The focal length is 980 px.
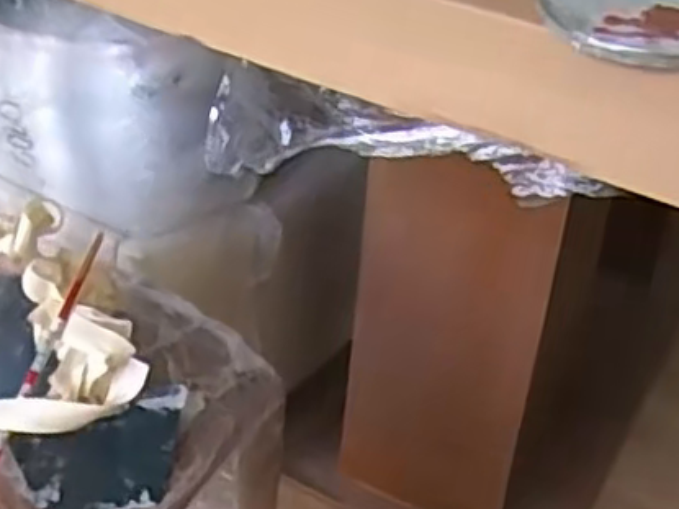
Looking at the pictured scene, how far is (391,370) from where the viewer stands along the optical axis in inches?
46.95

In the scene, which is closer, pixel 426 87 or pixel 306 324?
pixel 426 87

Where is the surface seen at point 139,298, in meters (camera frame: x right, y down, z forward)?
(-0.172, 0.038, 0.852)

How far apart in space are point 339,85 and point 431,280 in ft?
1.373

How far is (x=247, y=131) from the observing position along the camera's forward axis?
912 mm

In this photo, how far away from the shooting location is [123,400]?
71.8 centimetres

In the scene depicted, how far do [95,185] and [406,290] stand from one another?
366 mm

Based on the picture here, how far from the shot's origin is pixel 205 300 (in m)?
1.074

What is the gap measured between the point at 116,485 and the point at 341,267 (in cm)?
59.4

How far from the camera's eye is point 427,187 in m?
1.060

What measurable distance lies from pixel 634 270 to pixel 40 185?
901 mm

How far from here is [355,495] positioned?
49.89 inches

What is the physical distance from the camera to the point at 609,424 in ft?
4.928

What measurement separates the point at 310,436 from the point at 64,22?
64.0 centimetres

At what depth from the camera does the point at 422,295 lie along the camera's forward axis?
3.689ft

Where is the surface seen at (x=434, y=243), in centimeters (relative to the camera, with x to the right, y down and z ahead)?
(10.5, -1.3, 108.8)

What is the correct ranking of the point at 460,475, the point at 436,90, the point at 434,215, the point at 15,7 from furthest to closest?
the point at 460,475
the point at 434,215
the point at 15,7
the point at 436,90

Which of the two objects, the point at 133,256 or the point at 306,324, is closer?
the point at 133,256

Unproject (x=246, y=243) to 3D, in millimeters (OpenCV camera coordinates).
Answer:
(-108, -13, 1140)

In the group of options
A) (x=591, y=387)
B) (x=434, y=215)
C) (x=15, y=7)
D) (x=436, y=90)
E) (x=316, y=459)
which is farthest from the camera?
(x=591, y=387)

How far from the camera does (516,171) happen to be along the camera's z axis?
0.742m

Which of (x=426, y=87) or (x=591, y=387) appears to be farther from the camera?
(x=591, y=387)

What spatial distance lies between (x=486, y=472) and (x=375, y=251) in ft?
0.982
